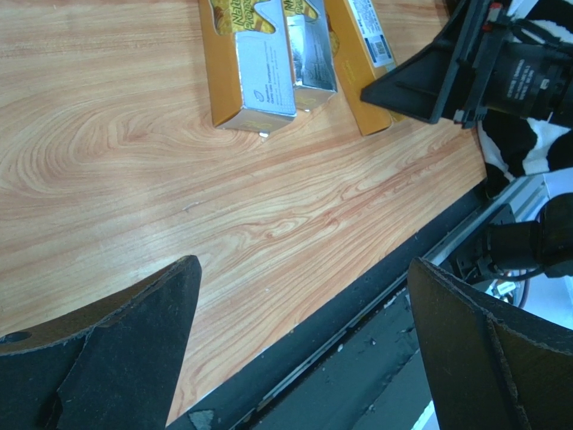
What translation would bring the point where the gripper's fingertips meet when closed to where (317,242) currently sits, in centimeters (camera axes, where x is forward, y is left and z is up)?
(18.5, -2.1, -0.4)

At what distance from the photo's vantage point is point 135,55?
26.0 centimetres

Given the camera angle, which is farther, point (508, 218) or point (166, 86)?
point (508, 218)

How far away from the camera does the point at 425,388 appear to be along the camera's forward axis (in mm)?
382

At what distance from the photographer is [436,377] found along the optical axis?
115 mm

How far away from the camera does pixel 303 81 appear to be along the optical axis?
0.295 meters

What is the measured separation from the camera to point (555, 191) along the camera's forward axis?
68.0 cm

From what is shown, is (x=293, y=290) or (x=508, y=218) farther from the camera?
(x=508, y=218)

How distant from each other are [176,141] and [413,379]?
12.25 inches

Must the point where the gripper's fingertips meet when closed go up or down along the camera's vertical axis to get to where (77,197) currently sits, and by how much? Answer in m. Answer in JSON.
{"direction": "up", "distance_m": 0.030}

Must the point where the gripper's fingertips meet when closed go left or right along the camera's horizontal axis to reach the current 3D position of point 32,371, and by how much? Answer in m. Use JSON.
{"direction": "left", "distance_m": 0.044}

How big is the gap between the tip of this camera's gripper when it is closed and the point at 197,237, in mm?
136

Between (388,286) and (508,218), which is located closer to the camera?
(388,286)

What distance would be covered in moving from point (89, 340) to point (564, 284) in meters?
0.840

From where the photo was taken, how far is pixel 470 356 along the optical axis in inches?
3.64

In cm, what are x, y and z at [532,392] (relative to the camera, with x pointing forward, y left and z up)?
(6.7, -4.5, -3.2)

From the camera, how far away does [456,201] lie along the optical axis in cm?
50.2

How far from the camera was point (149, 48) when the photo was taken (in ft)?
0.876

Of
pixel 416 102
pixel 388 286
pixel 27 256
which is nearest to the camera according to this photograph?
pixel 27 256

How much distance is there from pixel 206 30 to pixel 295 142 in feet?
0.360

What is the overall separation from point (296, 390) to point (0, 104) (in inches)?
10.36

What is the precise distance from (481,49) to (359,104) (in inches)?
4.62

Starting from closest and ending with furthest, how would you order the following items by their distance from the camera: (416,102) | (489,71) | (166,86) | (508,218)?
(166,86) < (489,71) < (416,102) < (508,218)

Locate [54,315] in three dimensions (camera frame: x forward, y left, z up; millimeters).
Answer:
(210, 123, -53)

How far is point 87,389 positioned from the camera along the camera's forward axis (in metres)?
0.073

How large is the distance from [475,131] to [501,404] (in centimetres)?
56.3

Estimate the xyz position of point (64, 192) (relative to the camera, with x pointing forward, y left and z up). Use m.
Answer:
(0.222, 0.124, 0.012)
